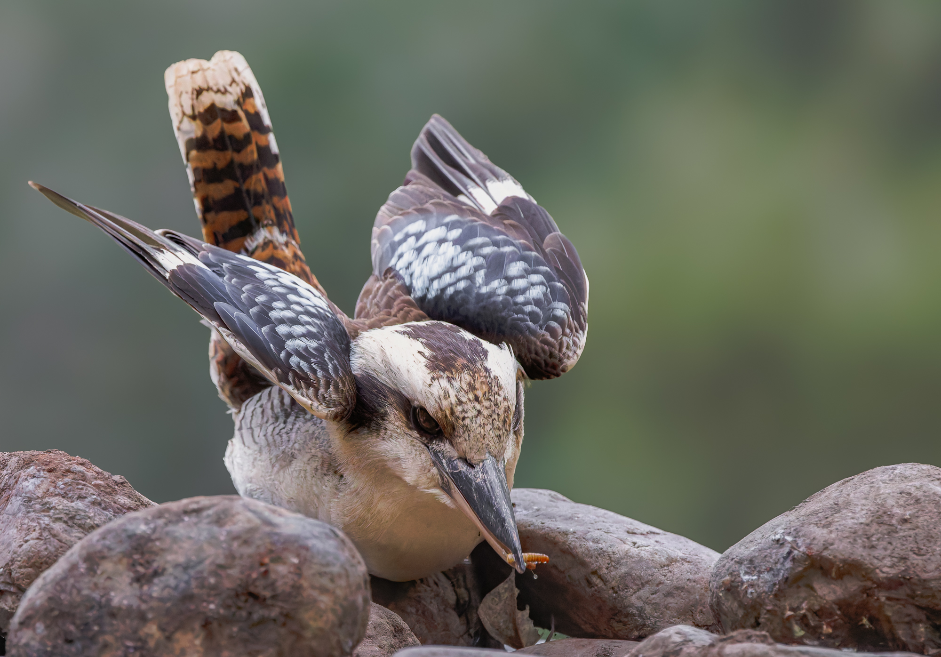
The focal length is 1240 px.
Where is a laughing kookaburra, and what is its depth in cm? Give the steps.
Location: (403, 348)
Opposite edges: (166, 73), (520, 570)
Size in the image = √((520 - 166)² + (570 - 73)²) = 610 px
Actual size ≈ 27.7 cm
Depth = focal length · actual size / size in the image = 1240 · 27.7 / 610 = 56.3 cm
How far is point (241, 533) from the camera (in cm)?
38.1
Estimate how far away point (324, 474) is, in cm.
54.7
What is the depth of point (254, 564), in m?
0.378
